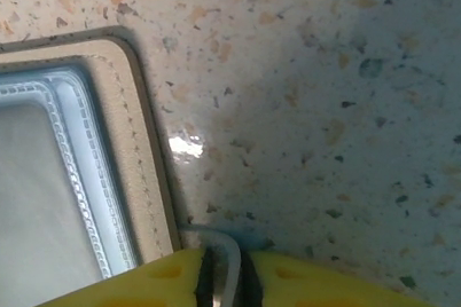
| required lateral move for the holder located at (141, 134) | Left |
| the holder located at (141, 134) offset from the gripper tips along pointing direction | 5 mm |
